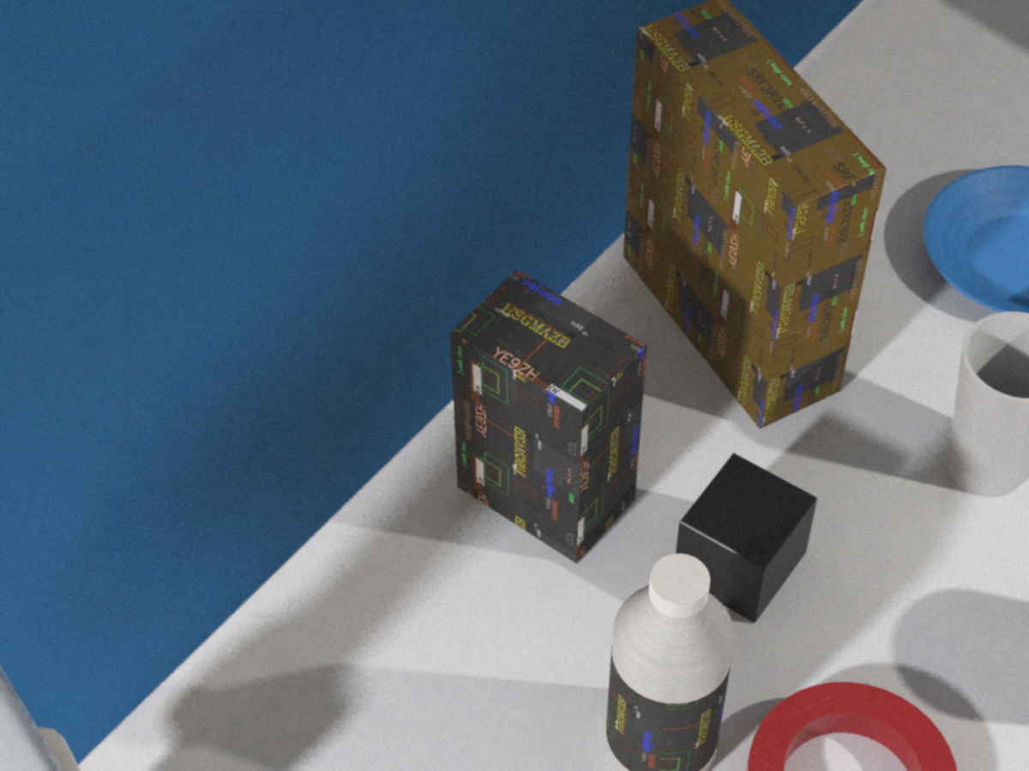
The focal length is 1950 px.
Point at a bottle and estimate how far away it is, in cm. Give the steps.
Position in the image: (669, 672)
Edges: (610, 659), (730, 668)
Span in the image = √((730 − 610)² + (668 − 659)²) = 120 px
Physical span ≈ 6.2 cm
Distance from the camera = focal length × physical span ÷ span in the image = 1950 × 6.2 ÷ 120 = 100.8 cm
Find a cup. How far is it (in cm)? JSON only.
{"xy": [989, 413], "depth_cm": 114.6}
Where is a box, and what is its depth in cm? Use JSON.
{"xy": [747, 534], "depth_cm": 113.0}
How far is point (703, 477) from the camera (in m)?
1.23
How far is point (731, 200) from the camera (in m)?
1.16
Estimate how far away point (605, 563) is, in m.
1.19
